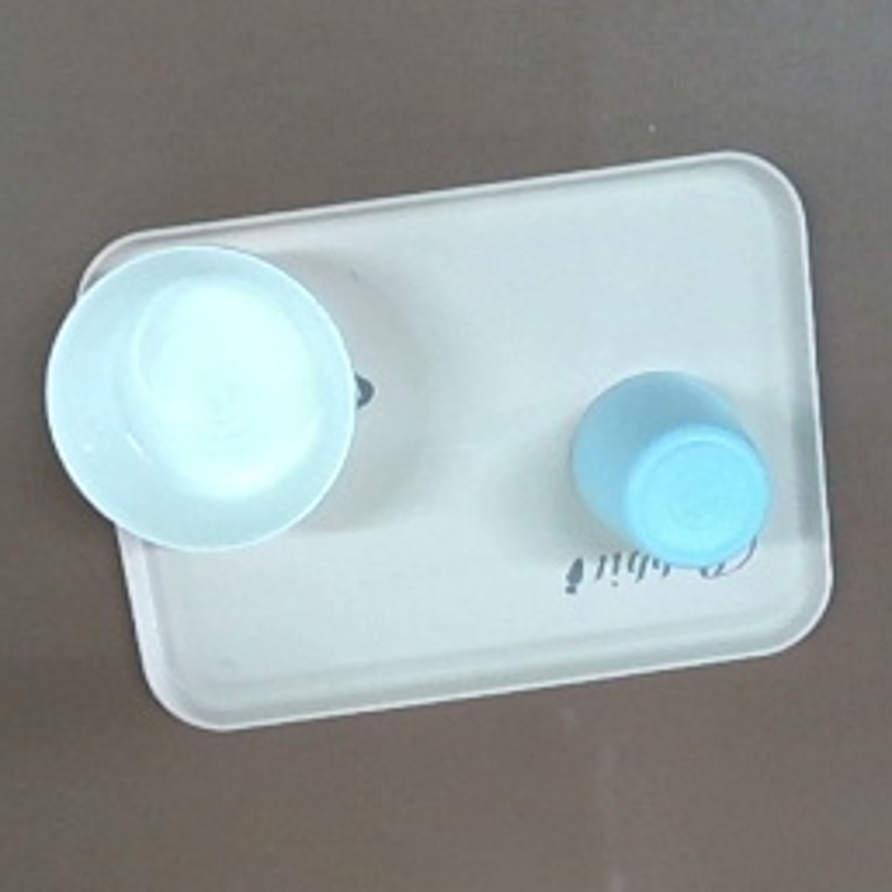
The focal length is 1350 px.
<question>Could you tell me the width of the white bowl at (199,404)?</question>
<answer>4.7 inches.</answer>
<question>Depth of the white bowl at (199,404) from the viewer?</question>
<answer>22.1 inches.</answer>
